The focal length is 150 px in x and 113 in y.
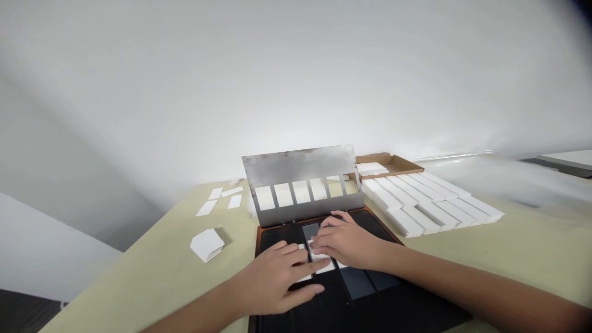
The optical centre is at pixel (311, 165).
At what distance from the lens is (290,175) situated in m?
0.371

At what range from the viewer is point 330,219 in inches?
12.76

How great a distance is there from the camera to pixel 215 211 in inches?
18.25

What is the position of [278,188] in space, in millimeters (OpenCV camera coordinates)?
(-84, 76, 368)

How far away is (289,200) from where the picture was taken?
373 millimetres

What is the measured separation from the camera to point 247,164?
34.9cm

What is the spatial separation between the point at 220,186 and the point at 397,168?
2.466 feet

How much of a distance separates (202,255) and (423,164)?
2.996ft

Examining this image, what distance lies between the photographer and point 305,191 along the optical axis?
1.255 ft

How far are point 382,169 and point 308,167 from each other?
38.9 centimetres

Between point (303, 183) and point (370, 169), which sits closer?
point (303, 183)

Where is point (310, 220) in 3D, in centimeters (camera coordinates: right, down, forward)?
(-0.4, 19.3, 38.7)

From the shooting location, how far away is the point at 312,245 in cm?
31.0

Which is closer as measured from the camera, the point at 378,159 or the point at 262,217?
the point at 262,217

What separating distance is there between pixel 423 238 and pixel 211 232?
0.512 meters

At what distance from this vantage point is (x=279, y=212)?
369 mm

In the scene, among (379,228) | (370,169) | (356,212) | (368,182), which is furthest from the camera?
(370,169)

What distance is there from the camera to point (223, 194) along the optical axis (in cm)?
55.0

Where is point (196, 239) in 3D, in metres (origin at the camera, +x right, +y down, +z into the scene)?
(-0.286, 0.241, 0.360)

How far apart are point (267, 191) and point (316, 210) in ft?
0.481

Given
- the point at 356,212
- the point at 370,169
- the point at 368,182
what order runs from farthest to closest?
the point at 370,169, the point at 368,182, the point at 356,212

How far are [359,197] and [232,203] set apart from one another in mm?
409

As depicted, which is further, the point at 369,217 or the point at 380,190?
the point at 380,190
